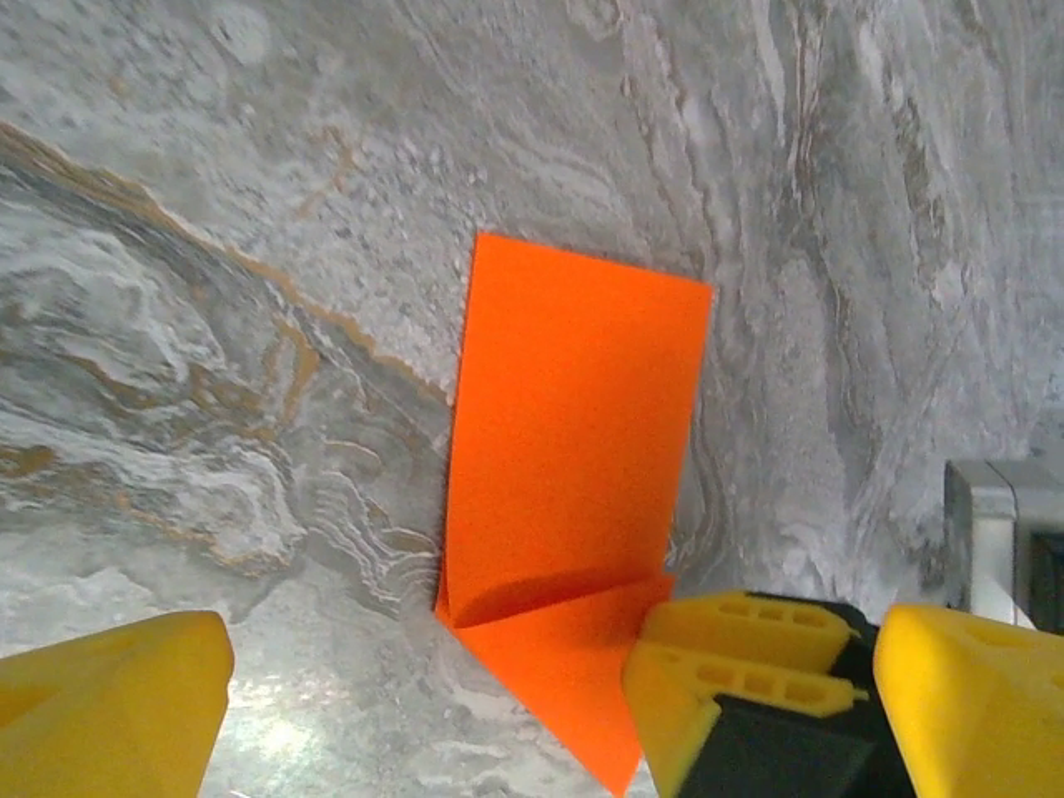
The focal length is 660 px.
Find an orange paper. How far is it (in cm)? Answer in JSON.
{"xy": [582, 349], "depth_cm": 19.1}
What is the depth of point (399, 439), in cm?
15.8
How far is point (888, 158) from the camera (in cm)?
30.5
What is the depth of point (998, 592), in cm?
15.2
